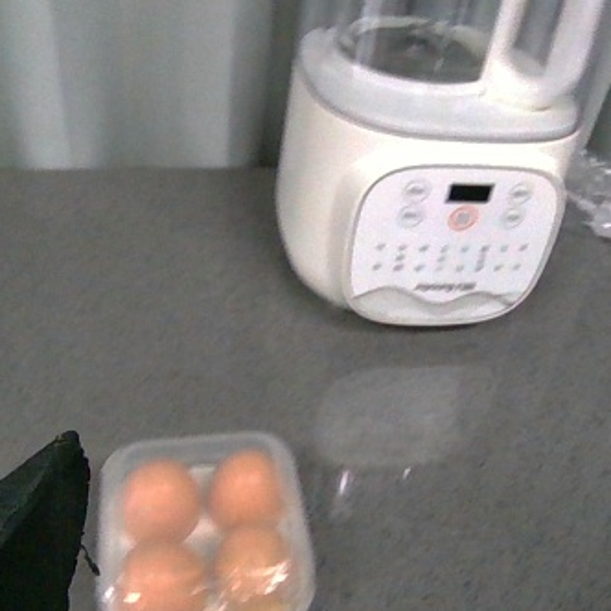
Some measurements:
Checking: how far is the egg at (159, 495) from my camera right now?
Answer: 35.8 cm.
teleop here, will the egg at (159, 495) fit between the pads at 7 cm open?
Answer: Yes.
